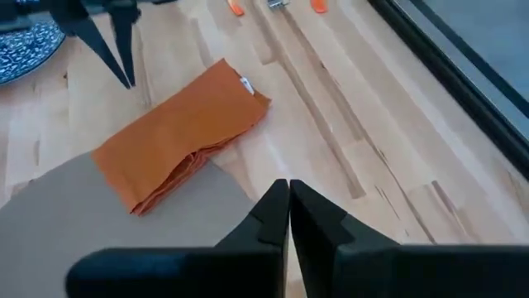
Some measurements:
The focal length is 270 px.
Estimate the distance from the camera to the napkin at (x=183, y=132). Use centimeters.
36.9

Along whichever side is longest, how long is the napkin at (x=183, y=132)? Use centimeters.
22.6

